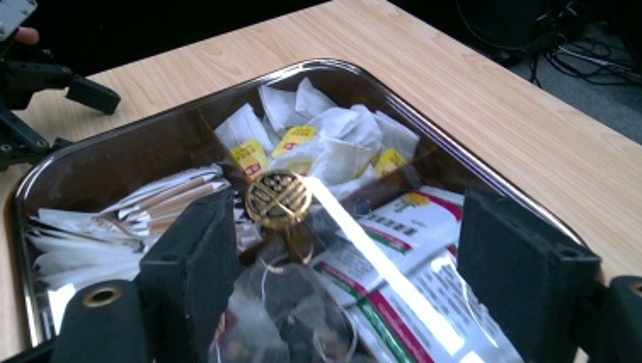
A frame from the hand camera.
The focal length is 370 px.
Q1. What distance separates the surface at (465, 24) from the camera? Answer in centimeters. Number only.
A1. 144.1

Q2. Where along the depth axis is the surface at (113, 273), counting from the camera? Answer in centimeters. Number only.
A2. 18.7

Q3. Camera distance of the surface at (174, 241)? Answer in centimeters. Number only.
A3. 7.3

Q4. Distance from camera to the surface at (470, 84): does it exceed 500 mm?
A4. no

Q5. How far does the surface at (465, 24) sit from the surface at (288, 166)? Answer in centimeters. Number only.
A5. 146.3

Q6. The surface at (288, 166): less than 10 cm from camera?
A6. no

